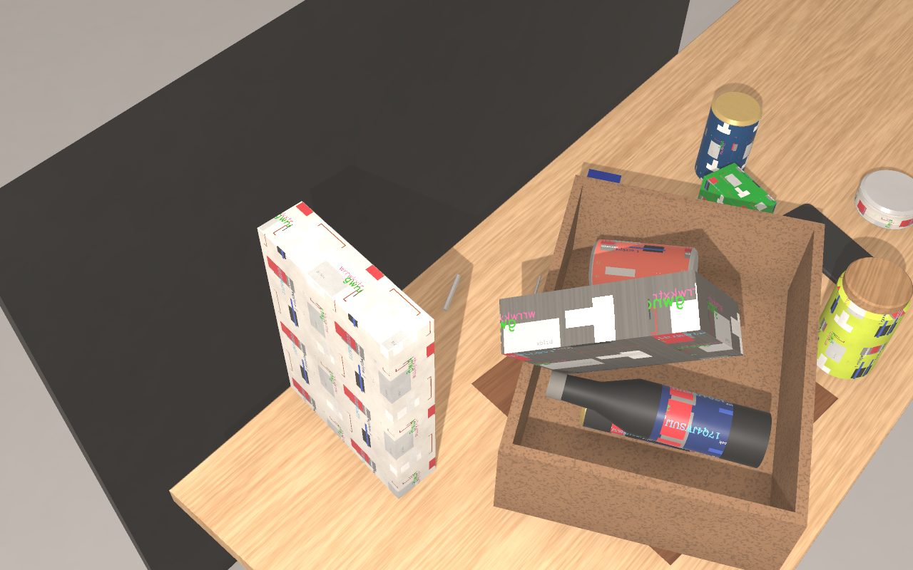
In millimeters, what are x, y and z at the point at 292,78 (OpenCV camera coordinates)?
(-195, -246, 1205)

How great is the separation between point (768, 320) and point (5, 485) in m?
1.409

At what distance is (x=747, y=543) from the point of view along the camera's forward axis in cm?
100.8

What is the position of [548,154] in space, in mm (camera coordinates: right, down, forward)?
(172, -244, 1892)

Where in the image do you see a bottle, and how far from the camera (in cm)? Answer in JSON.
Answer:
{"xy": [671, 416], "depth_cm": 104.2}

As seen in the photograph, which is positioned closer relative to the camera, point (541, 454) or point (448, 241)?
point (541, 454)

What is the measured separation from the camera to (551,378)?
1.073m

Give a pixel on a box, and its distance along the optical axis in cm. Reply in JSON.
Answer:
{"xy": [354, 346], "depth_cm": 94.0}

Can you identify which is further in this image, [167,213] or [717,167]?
[717,167]

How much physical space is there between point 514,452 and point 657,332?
7.61 inches

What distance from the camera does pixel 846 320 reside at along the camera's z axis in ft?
3.702

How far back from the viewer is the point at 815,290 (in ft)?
3.714

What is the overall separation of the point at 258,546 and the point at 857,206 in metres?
0.895

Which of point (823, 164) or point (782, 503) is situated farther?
point (823, 164)

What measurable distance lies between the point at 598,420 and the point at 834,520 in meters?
0.946

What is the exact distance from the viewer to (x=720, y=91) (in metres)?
1.526

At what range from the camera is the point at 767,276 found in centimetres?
127.1

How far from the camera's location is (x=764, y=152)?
56.82 inches

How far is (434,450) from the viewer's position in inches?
42.66
